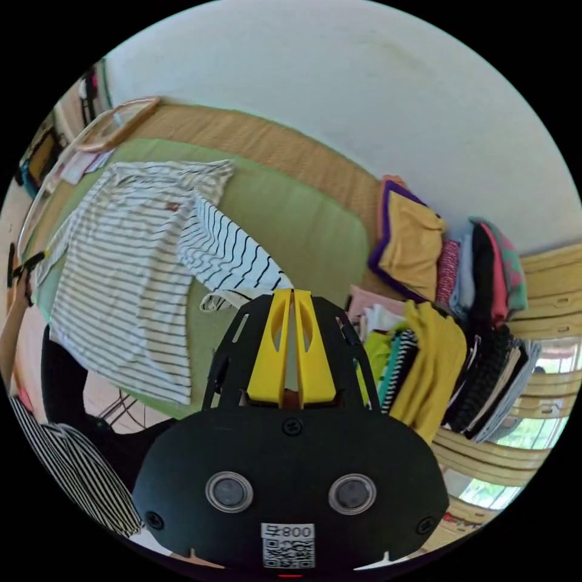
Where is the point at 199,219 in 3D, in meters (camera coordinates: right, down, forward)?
(-0.202, -0.165, 0.312)

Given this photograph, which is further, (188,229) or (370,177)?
(370,177)

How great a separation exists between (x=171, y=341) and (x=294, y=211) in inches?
15.75

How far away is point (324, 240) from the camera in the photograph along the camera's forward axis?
39.1cm

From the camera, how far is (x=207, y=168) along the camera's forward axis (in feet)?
1.068

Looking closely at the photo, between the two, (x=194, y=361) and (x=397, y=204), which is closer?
(x=194, y=361)

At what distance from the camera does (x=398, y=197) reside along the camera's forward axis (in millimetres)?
458

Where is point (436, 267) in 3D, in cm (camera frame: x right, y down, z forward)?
(50.8, -10.2, 46.8)

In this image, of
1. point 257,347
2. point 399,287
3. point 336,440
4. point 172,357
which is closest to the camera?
point 336,440

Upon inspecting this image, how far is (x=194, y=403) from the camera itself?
0.307m

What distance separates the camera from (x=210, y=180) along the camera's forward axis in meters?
0.329

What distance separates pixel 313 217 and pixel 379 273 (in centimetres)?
23.9

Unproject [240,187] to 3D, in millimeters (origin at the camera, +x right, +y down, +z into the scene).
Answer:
(-128, -264, 352)

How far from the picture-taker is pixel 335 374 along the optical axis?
66 mm

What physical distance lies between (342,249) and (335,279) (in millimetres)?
82

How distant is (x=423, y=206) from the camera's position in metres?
0.476

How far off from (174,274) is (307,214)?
329 mm

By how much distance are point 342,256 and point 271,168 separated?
0.989 feet

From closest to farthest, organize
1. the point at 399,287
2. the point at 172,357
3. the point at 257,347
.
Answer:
the point at 257,347 → the point at 172,357 → the point at 399,287

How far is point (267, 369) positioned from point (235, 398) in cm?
1.8

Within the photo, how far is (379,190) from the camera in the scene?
1.541 feet

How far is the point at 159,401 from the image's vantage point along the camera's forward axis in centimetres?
28.6
